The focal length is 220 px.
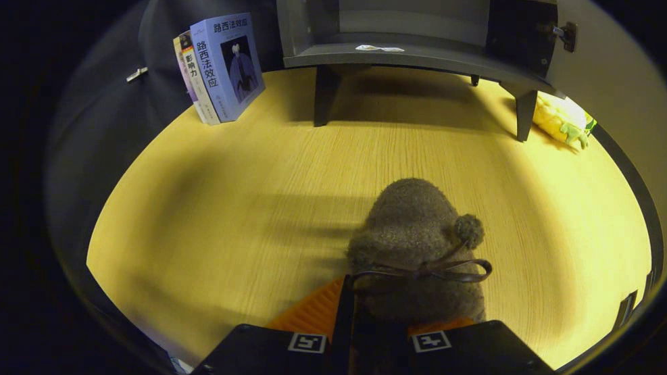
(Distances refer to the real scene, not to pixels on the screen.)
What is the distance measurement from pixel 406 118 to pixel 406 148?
0.085 metres

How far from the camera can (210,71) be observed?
0.286 meters

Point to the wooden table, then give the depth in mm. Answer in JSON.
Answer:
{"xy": [216, 205], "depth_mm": 237}

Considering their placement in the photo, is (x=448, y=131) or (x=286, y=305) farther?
(x=448, y=131)

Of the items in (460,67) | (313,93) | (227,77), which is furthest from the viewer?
(313,93)

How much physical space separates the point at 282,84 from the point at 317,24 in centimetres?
24.5

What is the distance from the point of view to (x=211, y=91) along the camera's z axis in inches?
12.55

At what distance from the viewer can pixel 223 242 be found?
0.203 meters

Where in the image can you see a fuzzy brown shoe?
[415,242]

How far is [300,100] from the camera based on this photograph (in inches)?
15.65

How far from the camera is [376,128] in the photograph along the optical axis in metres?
0.301

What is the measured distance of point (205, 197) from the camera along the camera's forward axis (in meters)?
0.248

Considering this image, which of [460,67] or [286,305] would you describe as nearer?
[286,305]

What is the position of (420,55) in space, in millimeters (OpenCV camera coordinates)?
(87, -168, 188)

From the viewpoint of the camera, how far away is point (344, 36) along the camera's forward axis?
0.315m

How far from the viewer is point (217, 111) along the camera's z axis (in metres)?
0.356

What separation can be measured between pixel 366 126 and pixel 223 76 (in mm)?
277

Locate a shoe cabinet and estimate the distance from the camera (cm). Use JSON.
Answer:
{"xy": [405, 56], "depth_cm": 18.9}

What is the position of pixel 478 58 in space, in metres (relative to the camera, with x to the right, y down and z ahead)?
(0.186, -0.204, 0.201)

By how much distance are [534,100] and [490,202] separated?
0.198 meters
